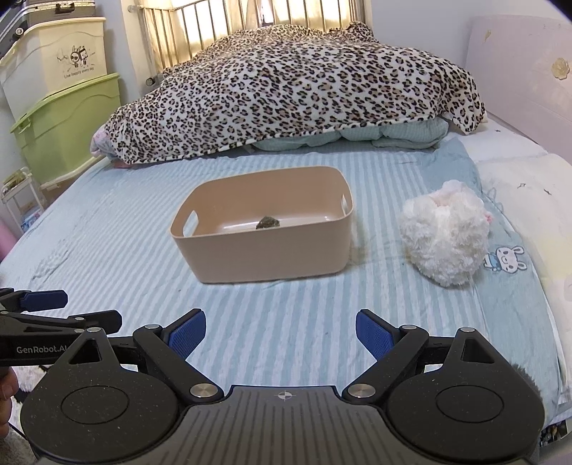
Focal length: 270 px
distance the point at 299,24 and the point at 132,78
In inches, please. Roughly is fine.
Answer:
Roughly 48 in.
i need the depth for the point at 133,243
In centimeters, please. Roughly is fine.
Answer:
Close to 57 cm.
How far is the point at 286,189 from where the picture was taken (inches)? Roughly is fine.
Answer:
Close to 21 in.
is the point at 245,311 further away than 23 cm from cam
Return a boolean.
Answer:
true
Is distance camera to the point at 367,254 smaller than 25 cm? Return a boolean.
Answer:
false
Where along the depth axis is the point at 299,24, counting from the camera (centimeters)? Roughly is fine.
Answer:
Close to 143 cm.
